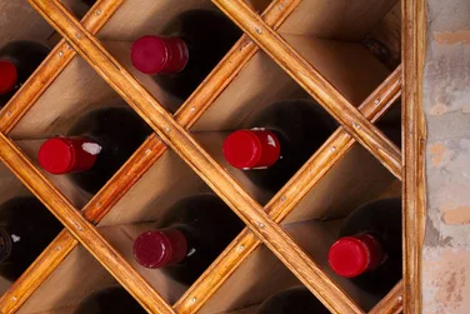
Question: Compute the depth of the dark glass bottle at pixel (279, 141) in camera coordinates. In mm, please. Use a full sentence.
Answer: In this image, the depth of the dark glass bottle at pixel (279, 141) is roughly 974 mm.

